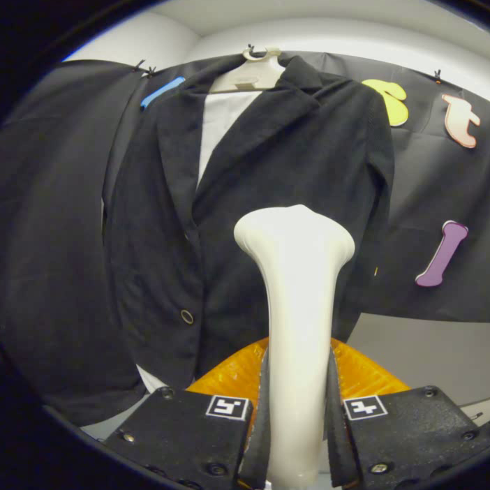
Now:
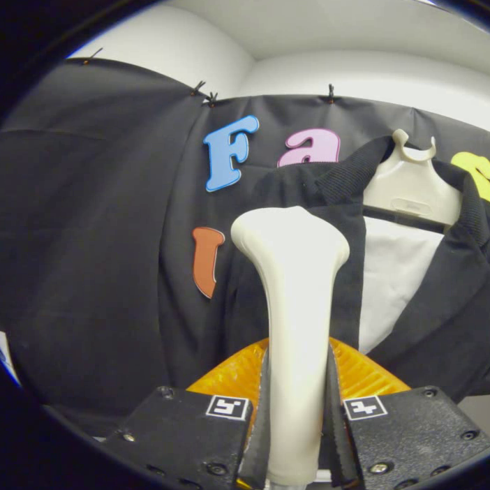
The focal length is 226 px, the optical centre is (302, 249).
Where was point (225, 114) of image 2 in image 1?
[159, 81]
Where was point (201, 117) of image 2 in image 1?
[140, 87]
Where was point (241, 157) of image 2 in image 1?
hidden
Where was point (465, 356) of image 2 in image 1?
[310, 178]
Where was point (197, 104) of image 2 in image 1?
[137, 77]
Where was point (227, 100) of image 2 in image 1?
[163, 70]
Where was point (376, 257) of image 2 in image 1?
[211, 113]
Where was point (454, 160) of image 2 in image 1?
[361, 86]
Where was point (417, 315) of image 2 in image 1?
[235, 136]
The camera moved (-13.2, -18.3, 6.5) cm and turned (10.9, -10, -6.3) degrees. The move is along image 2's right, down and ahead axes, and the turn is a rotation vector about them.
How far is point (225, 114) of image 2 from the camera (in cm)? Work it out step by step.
In image 1: (159, 81)
Lens distortion: too large to triangulate
Depth ~ 76.6 cm
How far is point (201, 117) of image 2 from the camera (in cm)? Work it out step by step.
In image 1: (140, 87)
Lens distortion: too large to triangulate
Depth ~ 75.7 cm
